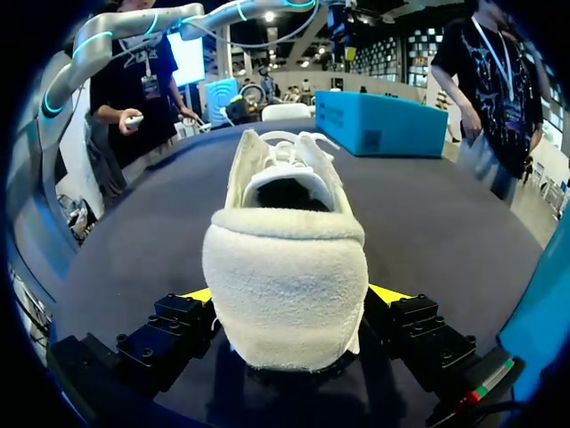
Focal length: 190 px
[request] Not the pixel distance, the real one: how far is the surface at column 381, row 310 from the surface at column 455, row 205? [metres] Just the number.
[reply] 0.282
[request] Depth of the surface at column 381, row 310 from the viewer? [metres] Just the number.
[reply] 0.083
[request] Depth-wise, the surface at column 223, row 371 or the surface at column 434, row 186: which comes first?
[reply] surface at column 223, row 371
[request] Depth to the surface at column 455, row 205, please. [metres] Just the number.
[reply] 0.236
[request] Has the surface at column 249, row 156 got more than 0.3 m of space between it and the camera?
[reply] no
